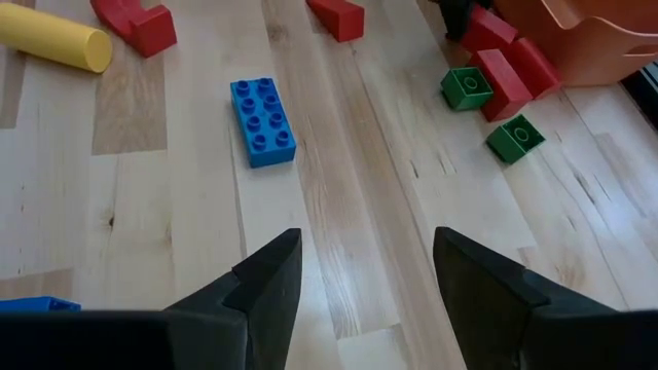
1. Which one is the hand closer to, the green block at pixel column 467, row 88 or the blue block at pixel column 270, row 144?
blue block
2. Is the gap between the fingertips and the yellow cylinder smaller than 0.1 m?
No
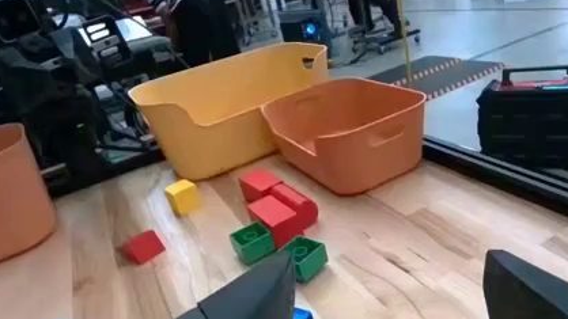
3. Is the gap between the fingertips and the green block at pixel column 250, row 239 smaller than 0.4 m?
Yes
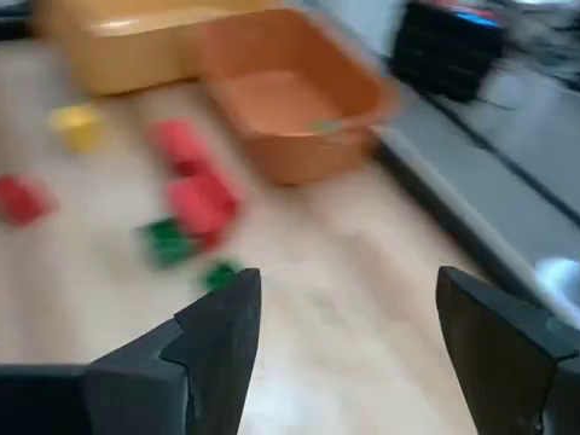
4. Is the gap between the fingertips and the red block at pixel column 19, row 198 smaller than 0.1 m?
No
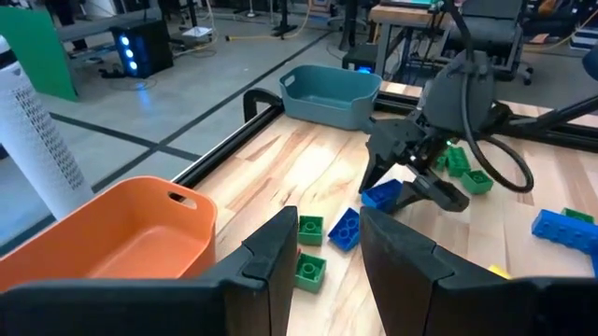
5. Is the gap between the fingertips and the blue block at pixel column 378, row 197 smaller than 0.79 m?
Yes
